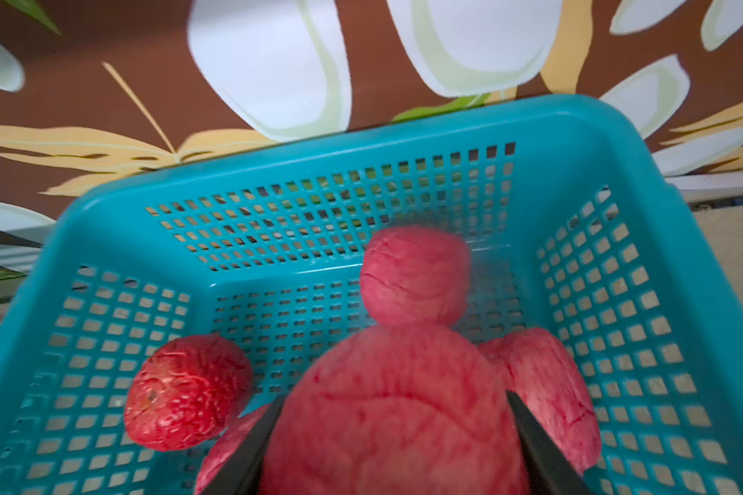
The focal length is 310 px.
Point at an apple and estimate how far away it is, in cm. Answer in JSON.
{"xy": [390, 383], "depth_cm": 7.0}
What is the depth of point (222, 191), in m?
0.204
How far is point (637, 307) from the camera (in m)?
0.142
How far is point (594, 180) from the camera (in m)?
0.165
